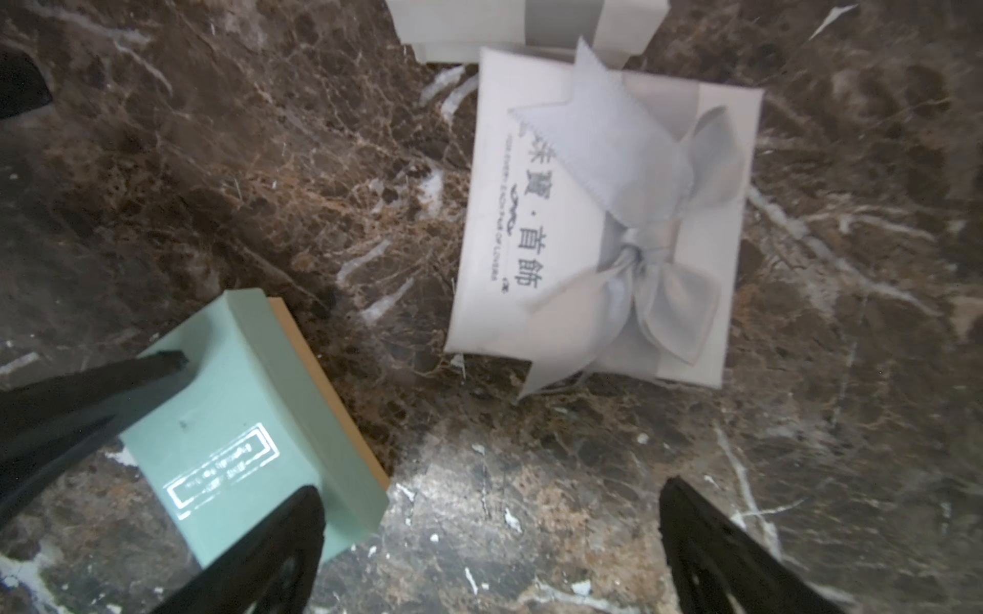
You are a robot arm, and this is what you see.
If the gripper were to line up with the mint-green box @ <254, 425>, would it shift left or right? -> left
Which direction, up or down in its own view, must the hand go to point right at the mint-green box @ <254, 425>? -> up
